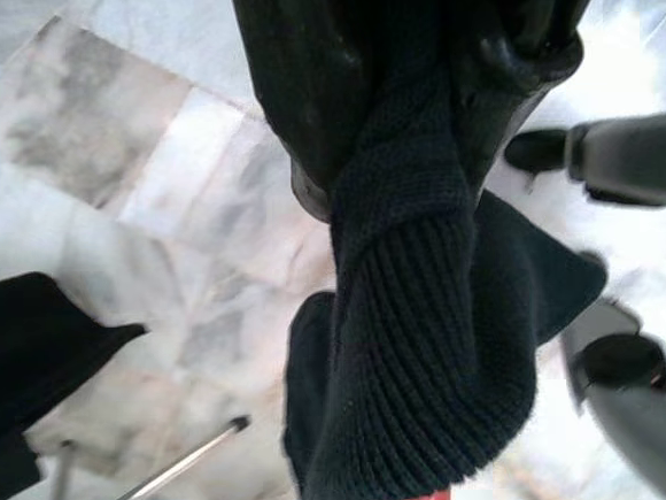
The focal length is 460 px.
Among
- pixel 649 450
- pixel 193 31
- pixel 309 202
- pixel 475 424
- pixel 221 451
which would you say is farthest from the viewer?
pixel 221 451

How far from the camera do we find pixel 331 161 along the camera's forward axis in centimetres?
6.5

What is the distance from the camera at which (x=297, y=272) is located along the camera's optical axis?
0.833 meters

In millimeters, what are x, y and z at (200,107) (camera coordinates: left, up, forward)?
(230, 246, 790)

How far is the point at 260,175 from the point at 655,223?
65.4 cm

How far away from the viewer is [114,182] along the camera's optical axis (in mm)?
847

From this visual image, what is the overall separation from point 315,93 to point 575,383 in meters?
0.466

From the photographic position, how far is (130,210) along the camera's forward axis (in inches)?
33.70

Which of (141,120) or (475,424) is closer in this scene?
(475,424)

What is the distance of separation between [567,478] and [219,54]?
1001 millimetres

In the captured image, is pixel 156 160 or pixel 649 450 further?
pixel 156 160

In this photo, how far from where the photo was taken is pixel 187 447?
0.949 metres

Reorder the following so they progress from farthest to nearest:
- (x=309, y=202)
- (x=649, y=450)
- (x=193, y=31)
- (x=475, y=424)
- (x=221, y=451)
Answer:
(x=221, y=451), (x=193, y=31), (x=649, y=450), (x=309, y=202), (x=475, y=424)

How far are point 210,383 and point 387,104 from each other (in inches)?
36.86

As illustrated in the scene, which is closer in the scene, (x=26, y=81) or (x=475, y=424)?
(x=475, y=424)

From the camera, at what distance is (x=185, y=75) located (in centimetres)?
78.2

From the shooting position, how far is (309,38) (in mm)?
54

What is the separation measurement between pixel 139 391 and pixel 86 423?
0.157 metres

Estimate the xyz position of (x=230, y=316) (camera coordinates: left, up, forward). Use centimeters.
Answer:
(19.8, -12.9, 87.3)

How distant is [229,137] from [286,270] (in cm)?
25.6

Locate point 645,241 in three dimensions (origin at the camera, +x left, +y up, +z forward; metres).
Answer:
(-0.503, 0.013, 0.708)

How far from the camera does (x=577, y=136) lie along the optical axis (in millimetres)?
447

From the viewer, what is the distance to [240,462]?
941 mm
